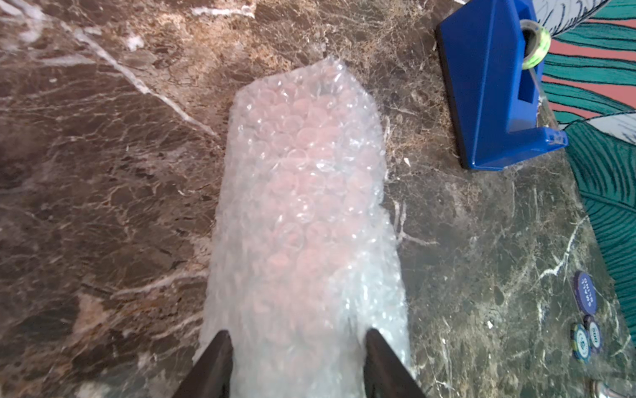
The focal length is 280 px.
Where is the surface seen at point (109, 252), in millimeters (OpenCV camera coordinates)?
(-94, 22, 120)

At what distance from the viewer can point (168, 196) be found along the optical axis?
13.6 cm

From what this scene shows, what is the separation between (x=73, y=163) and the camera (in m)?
0.12

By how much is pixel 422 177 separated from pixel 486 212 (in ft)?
0.31

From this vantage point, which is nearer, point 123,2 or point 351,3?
point 123,2

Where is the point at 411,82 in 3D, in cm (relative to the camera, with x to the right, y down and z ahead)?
(8.6, -10.2, 26.6)

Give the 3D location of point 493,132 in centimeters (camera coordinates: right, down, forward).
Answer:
(15.6, -5.7, 26.4)

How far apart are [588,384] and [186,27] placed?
1.684ft

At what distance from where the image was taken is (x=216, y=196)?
0.15 m

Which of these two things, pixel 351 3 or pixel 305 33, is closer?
pixel 305 33

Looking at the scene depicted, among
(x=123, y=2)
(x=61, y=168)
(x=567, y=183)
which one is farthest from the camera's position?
(x=567, y=183)

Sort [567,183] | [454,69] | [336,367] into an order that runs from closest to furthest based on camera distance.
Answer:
[336,367] < [454,69] < [567,183]

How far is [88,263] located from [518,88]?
329 mm

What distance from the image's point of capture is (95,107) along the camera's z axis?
124mm

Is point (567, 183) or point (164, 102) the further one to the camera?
point (567, 183)

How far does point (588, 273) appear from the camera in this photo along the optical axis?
0.41 meters

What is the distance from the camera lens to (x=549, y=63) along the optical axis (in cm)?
47.8

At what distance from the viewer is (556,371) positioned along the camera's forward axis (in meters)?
0.32

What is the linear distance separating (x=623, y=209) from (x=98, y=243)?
662mm

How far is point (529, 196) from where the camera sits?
356mm

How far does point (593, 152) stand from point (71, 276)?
648mm

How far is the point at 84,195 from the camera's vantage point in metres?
0.12

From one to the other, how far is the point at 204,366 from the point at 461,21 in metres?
0.34
